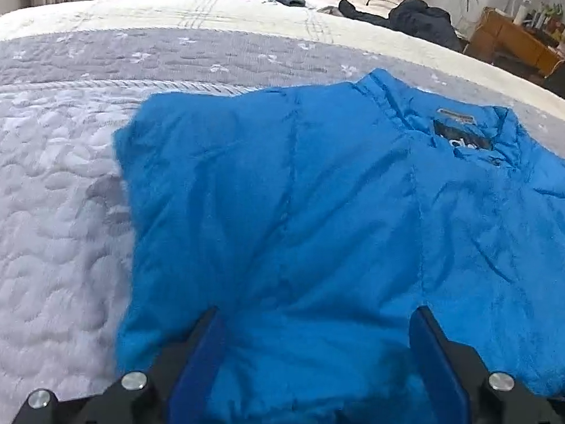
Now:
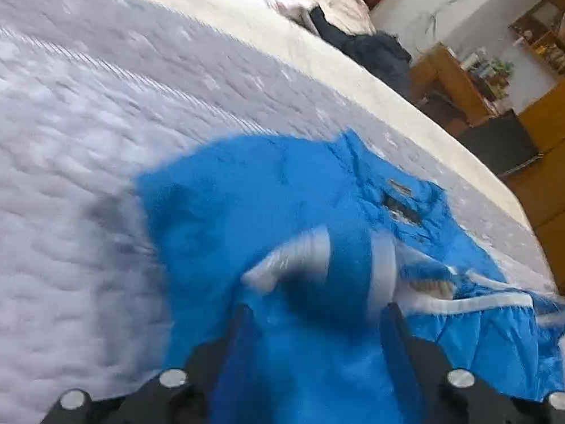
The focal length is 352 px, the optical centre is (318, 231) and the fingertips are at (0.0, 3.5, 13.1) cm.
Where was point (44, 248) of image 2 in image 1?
[45, 231]
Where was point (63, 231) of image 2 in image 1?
[63, 214]
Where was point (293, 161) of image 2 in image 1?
[307, 105]
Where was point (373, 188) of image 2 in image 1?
[419, 117]
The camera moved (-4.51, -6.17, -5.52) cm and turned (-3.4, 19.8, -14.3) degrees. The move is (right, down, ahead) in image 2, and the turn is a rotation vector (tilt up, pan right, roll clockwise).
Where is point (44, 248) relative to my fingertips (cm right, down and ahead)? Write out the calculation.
Match in image 1: (45, 231)
Lens distortion: too large to triangulate
Depth ~ 14.9 cm
Right of the camera ~ -15.0 cm
Down from the camera ~ 0.9 cm
Offset = (right, down, depth) - fingertips = (-15.0, 0.9, 14.9) - (0.0, 3.5, 13.1) = (-15.0, -2.6, 1.8) cm
Between the fingers? no
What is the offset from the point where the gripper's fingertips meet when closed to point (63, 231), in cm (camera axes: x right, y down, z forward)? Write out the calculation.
Match in image 1: (63, 214)
Lens distortion: too large to triangulate
Depth ~ 16.1 cm
Right of the camera ~ -14.4 cm
Down from the camera ~ 0.0 cm
Offset = (right, down, depth) - fingertips = (-14.4, 0.0, 16.1) - (0.0, 3.5, 13.1) = (-14.4, -3.5, 3.0) cm
Between the fingers? no
